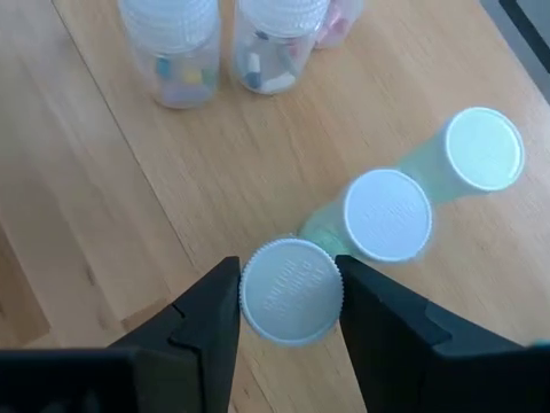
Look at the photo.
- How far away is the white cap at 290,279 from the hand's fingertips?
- 1.7 cm
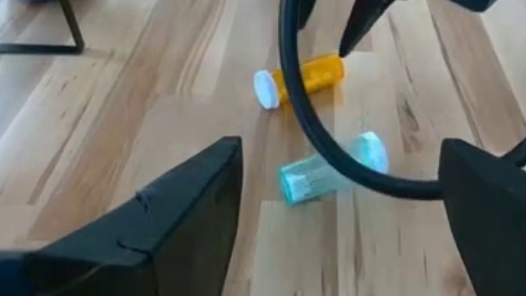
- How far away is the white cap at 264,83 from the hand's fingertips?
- 21.7 cm
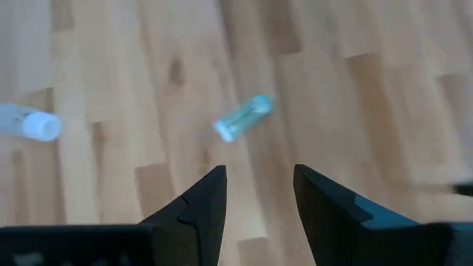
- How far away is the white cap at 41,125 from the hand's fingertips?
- 27.6 cm
